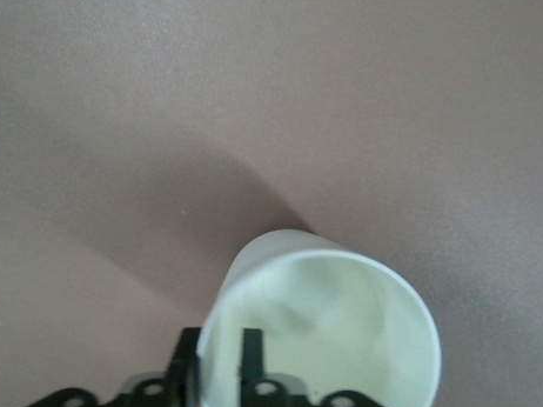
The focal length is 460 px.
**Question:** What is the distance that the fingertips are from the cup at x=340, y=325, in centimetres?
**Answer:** 6.1 cm

